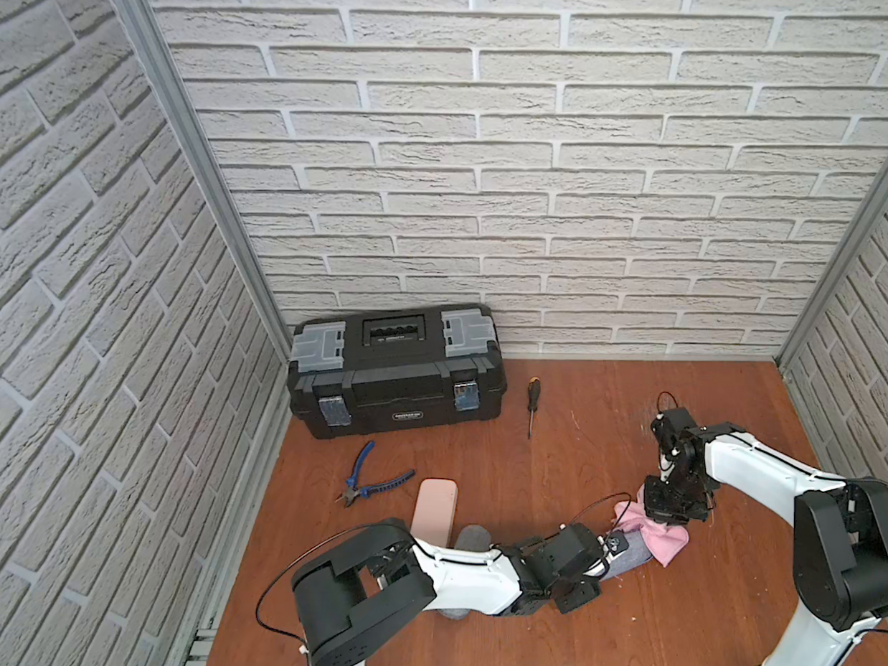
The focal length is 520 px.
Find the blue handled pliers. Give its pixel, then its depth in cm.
(352, 492), 98.3 cm
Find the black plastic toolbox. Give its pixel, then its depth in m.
(439, 365), 0.971 m
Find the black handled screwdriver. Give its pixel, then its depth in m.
(534, 386), 1.149 m
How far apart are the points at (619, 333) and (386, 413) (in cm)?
57.0
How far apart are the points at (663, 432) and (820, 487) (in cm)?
29.5
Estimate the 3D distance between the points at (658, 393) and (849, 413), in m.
0.37
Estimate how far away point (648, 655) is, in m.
0.82
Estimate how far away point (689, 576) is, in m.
0.91
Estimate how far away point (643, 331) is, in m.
1.22
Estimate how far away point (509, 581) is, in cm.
61.9
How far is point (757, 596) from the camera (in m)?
0.88
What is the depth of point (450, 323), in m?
1.04
